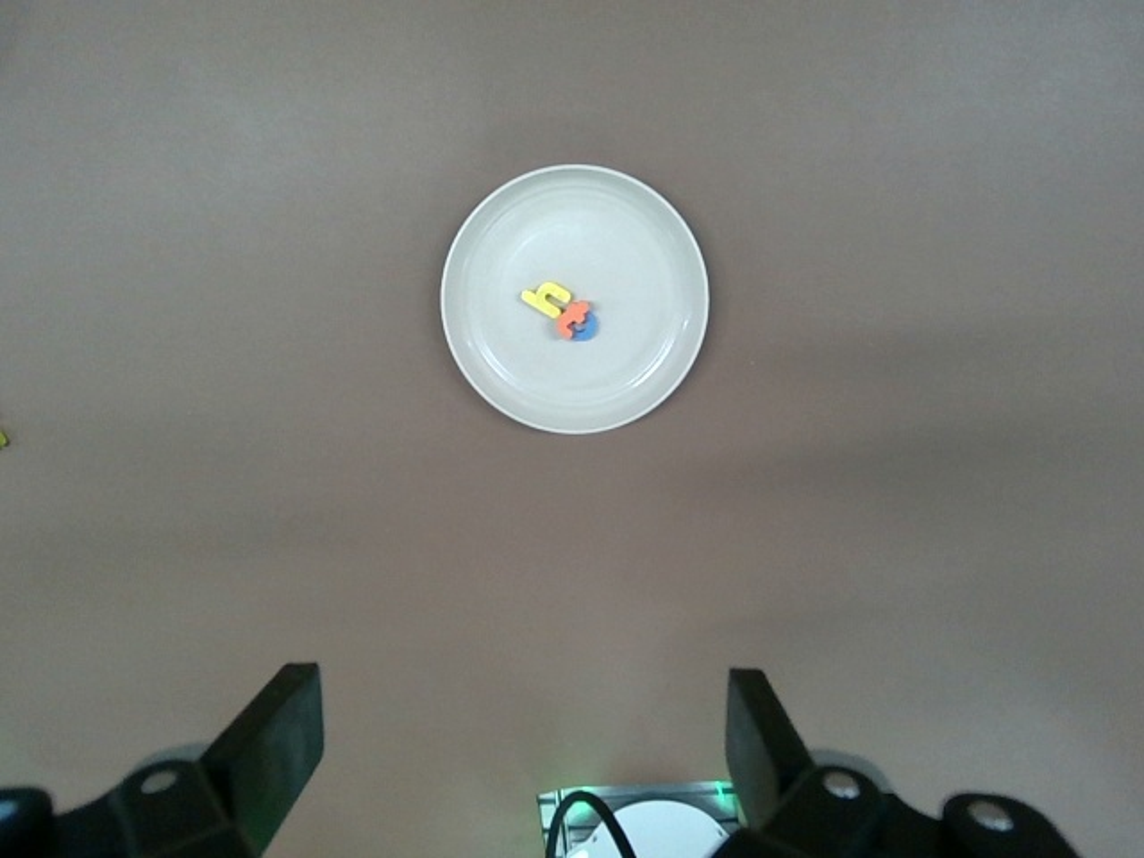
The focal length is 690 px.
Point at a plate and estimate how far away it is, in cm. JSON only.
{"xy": [581, 236], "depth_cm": 51.6}
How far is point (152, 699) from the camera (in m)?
0.662
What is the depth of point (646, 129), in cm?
49.6
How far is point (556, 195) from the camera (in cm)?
50.3
